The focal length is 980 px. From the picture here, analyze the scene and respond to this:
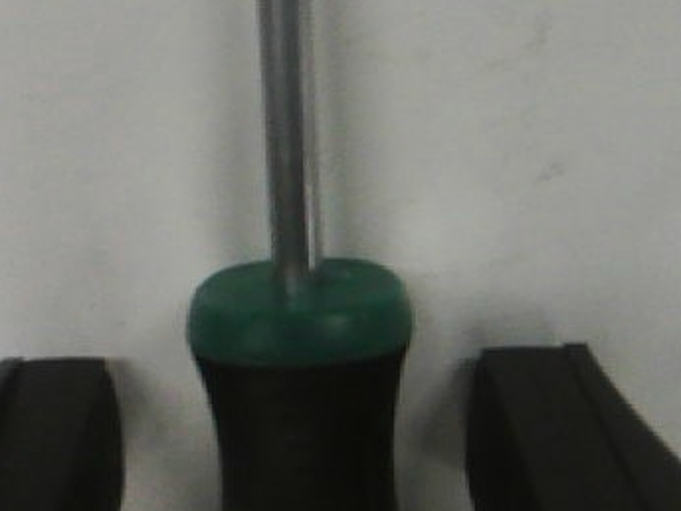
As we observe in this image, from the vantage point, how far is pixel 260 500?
109 mm

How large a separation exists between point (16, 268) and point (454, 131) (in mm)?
61

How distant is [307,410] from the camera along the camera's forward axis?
0.10m

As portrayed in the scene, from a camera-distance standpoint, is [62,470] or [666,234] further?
[666,234]

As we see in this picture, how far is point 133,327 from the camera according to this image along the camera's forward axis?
132 millimetres

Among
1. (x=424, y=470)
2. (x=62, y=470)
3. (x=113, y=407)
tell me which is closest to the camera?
(x=62, y=470)

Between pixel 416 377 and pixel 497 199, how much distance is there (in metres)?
0.03

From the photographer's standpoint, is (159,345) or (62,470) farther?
(159,345)

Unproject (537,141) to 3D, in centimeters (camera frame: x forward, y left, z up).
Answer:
(12.6, -2.5, 1.5)

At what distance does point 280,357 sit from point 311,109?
0.098ft

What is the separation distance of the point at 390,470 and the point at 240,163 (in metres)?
0.04

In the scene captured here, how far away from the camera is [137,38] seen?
0.398 ft

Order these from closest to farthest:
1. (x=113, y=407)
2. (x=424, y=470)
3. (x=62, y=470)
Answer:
1. (x=62, y=470)
2. (x=113, y=407)
3. (x=424, y=470)

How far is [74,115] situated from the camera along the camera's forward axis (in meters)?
0.12

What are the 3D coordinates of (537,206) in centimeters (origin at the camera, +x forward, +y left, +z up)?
(12.9, -2.6, 0.6)

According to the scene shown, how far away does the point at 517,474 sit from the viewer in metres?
0.10

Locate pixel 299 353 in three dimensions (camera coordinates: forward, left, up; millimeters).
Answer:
(108, 4, -11)

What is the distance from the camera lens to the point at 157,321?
132mm

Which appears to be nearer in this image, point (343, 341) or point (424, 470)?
point (343, 341)

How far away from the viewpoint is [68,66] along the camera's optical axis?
0.12 metres

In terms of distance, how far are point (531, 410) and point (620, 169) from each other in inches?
1.54

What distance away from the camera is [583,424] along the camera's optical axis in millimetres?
102

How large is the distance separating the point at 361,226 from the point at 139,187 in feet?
0.10
